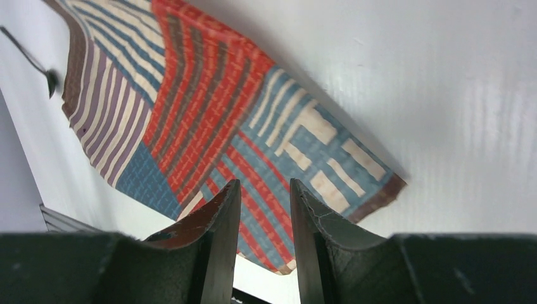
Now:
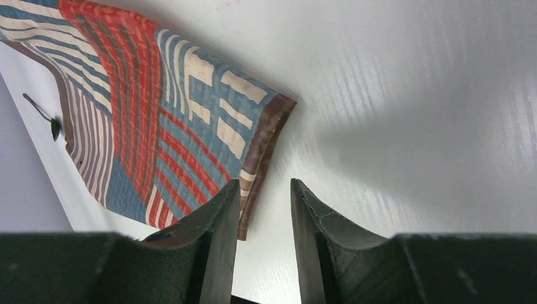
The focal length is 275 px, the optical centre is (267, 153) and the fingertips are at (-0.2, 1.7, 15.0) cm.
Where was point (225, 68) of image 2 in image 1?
[346, 134]
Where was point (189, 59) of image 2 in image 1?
[308, 112]
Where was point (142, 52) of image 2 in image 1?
[232, 70]
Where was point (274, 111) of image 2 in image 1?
[391, 192]
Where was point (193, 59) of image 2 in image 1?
[313, 115]
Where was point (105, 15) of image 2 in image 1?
[209, 29]
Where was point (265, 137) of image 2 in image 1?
[375, 209]
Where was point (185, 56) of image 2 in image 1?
[304, 107]
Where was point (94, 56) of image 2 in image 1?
[159, 47]
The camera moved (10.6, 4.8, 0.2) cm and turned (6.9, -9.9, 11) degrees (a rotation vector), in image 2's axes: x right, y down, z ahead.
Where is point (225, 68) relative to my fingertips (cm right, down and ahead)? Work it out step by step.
Same point in image 1: (346, 134)
Lens distortion: small
Without the rotation = (346, 134) rotated by (-6.9, 9.9, -11) degrees = (398, 146)
Disparity in x = 398 − 225 = 173 px
Pixels from centre = 398 − 267 = 131 px
Depth = (focal length × move right − pixels from centre × move ahead) ÷ disparity = (275 × 10.6 − 131 × 0.2) ÷ 173 = (2915 − 26.2) ÷ 173 = 2888.8 ÷ 173 = 16.7 cm
Right of the camera = (x − centre x) × depth ÷ focal length = (225 − 267) × 16.7 ÷ 275 = -2.6 cm
Down from the camera = (y − centre y) × depth ÷ focal length = (68 − 153) × 16.7 ÷ 275 = -5.2 cm
From the fingertips = (right, down, depth) − fingertips = (-2.6, -5.2, 16.7) − (-0.2, 1.7, 15.0) = (-2.4, -6.9, 1.7) cm
Would closing now pinch that exact spot? no
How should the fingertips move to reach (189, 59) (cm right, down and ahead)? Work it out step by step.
Same point in image 1: (308, 112)
Lens distortion: small
Without the rotation = (308, 112) rotated by (-6.9, 9.9, -11) degrees = (351, 132)
Disparity in x = 351 − 189 = 162 px
Pixels from centre = 351 − 267 = 84 px
Depth = (focal length × move right − pixels from centre × move ahead) ÷ disparity = (275 × 10.6 − 84 × 0.2) ÷ 162 = (2915 − 16.8) ÷ 162 = 2898.2 ÷ 162 = 17.9 cm
Right of the camera = (x − centre x) × depth ÷ focal length = (189 − 267) × 17.9 ÷ 275 = -5.1 cm
Down from the camera = (y − centre y) × depth ÷ focal length = (59 − 153) × 17.9 ÷ 275 = -6.1 cm
From the fingertips = (right, down, depth) − fingertips = (-5.1, -6.1, 17.9) − (-0.2, 1.7, 15.0) = (-4.9, -7.8, 2.9) cm
Would closing now pinch that exact spot? no
